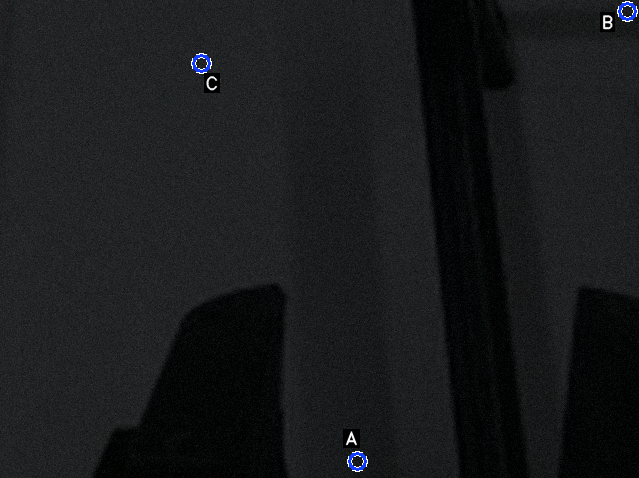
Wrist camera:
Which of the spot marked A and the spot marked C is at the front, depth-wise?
the spot marked A
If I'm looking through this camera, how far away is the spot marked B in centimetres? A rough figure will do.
19 cm
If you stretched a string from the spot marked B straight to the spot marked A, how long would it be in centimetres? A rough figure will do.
10 cm
